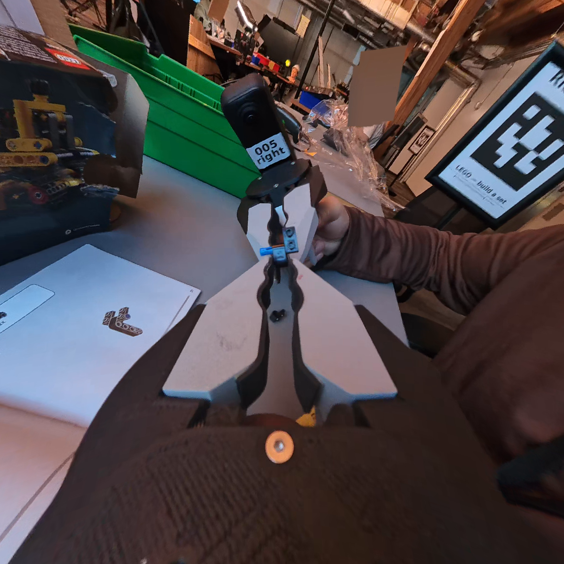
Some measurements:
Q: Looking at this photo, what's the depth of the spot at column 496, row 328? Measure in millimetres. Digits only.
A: 272
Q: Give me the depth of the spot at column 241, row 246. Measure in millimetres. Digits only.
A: 296
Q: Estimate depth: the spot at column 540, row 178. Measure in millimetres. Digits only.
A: 575
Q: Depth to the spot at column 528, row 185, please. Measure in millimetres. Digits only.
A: 589
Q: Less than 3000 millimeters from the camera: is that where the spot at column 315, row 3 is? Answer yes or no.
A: no
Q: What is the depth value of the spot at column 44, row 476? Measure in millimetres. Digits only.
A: 103
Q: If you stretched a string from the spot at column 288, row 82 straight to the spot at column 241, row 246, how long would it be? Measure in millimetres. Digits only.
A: 5586
